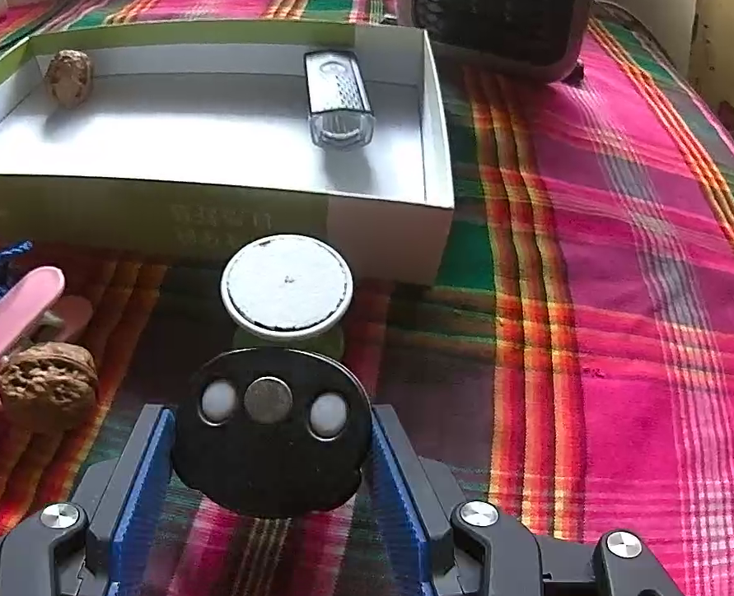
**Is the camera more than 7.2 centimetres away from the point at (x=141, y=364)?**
yep

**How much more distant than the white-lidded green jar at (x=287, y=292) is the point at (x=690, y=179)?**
approx. 11.8 centimetres

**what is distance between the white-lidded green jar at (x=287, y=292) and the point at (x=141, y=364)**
approx. 5.6 centimetres

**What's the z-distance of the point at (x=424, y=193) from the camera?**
approx. 20.2 centimetres

